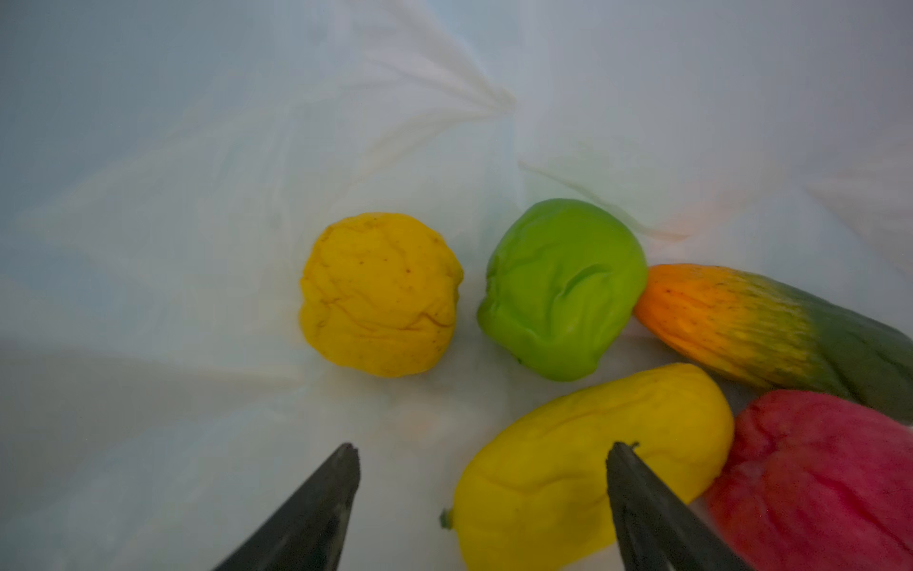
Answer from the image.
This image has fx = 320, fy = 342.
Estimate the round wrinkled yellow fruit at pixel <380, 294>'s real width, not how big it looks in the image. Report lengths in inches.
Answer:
About 2.6 inches.
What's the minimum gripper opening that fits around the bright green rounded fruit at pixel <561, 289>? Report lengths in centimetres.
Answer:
About 5.9 centimetres.
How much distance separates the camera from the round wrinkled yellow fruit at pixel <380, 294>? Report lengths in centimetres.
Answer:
About 12.4 centimetres.
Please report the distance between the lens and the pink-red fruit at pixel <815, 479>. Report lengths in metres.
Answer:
About 0.098 metres.
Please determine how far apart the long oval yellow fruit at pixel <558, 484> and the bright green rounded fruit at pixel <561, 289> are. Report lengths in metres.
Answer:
About 0.064 metres.
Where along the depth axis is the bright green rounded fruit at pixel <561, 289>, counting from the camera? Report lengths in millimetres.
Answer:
About 123 millimetres.
